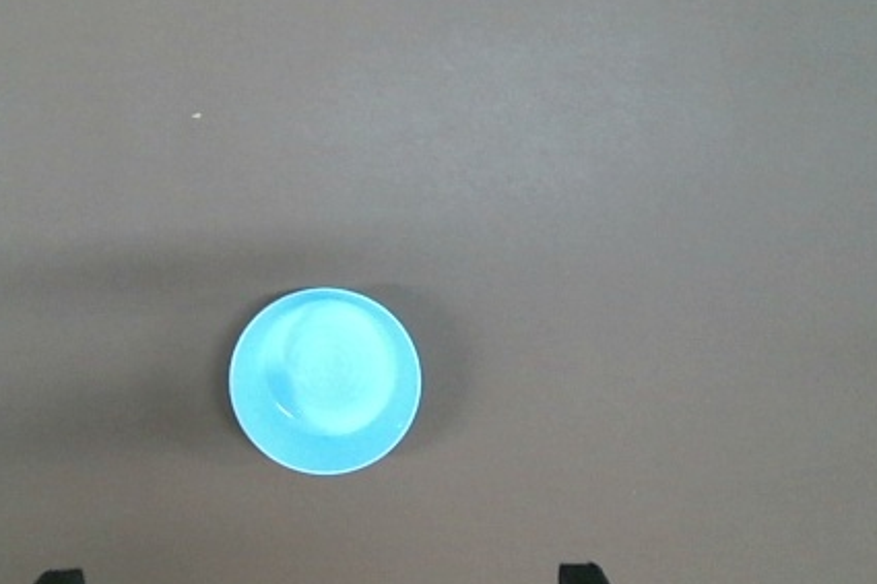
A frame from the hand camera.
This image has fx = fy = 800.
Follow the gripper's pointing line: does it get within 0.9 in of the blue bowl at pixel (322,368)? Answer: No
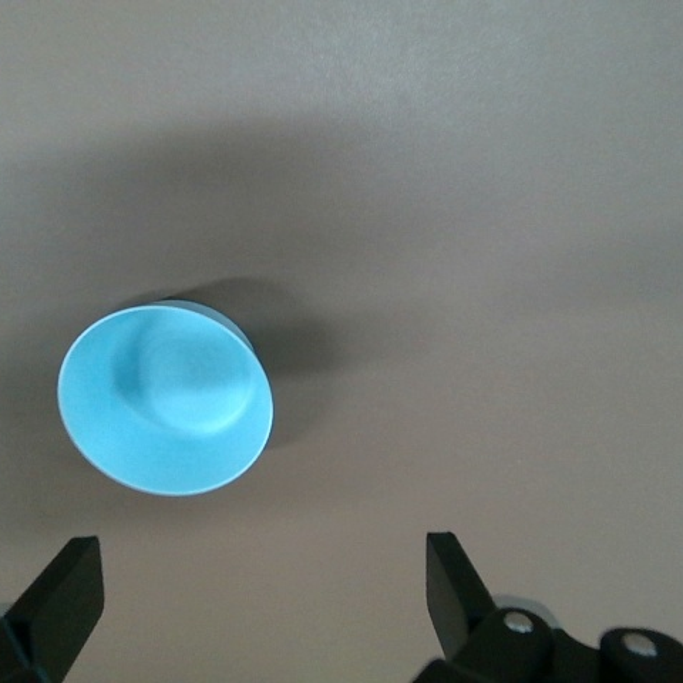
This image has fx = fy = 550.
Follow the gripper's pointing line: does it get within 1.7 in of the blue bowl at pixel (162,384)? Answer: No
